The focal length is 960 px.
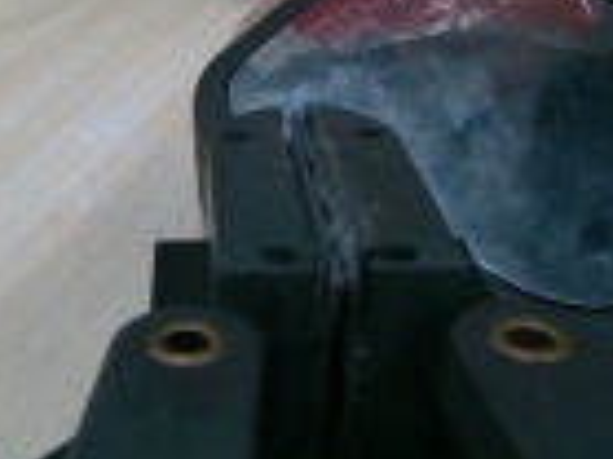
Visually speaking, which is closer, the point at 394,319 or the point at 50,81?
the point at 394,319

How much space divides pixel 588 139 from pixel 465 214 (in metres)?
0.020

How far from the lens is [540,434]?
6.4 centimetres

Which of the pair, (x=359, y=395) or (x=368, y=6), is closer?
(x=359, y=395)

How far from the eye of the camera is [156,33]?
27.4cm

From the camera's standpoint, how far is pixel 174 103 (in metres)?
0.257

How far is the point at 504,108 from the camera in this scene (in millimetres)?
124

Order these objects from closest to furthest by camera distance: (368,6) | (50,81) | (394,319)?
(394,319), (368,6), (50,81)

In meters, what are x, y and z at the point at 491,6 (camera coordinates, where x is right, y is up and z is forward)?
(0.027, 0.032, 0.139)

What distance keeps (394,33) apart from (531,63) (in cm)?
2.0

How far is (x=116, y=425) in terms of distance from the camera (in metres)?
0.063

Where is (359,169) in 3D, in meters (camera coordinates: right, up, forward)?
(0.005, 0.006, 0.095)

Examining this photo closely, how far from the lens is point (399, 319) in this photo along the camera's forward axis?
80mm

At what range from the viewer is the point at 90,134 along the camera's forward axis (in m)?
0.248

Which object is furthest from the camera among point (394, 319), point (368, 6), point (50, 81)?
point (50, 81)

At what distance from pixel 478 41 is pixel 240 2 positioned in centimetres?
16.4

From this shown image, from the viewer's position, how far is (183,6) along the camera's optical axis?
0.928 ft

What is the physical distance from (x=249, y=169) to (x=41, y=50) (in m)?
0.189

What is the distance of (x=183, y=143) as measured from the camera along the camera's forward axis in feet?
0.817

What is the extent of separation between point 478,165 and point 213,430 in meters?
0.063

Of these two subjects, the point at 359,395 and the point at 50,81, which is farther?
the point at 50,81

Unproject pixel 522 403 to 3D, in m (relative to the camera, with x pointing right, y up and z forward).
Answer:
(0.014, -0.011, 0.067)
